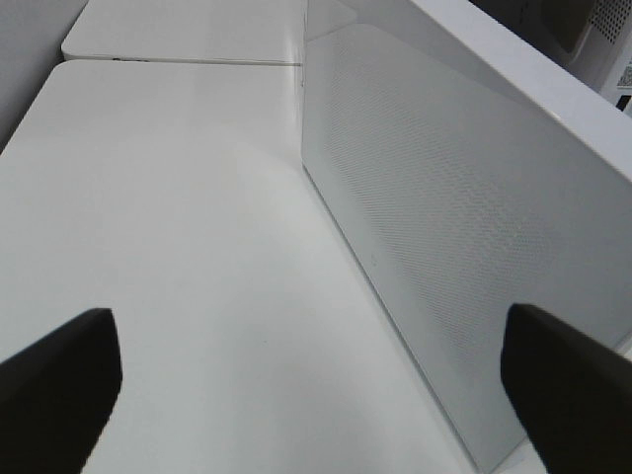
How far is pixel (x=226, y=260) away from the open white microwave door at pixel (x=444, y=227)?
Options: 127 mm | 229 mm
229 mm
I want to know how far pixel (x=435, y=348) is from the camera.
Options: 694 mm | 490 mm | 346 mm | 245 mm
346 mm
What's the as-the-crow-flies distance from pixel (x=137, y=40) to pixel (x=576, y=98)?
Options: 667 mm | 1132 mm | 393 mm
667 mm
